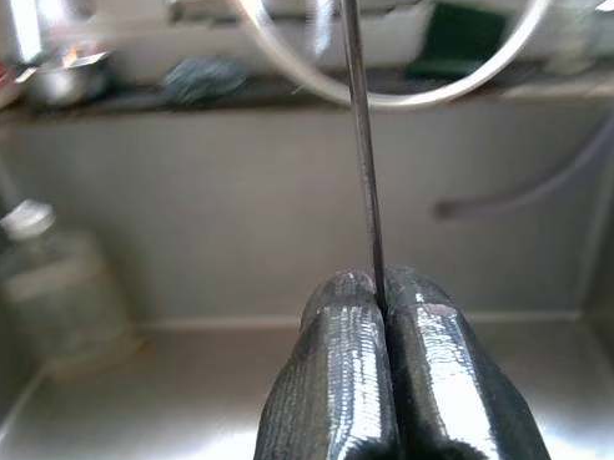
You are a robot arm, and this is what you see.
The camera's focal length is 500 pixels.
Suppose a camera move to centre the green sponge is too small. Which side of centre will the green sponge still be on, right or left?
Right
Which way should the camera turn, left or right, for the green sponge to leave the frame before whatever is at the centre of the current view does?
Left
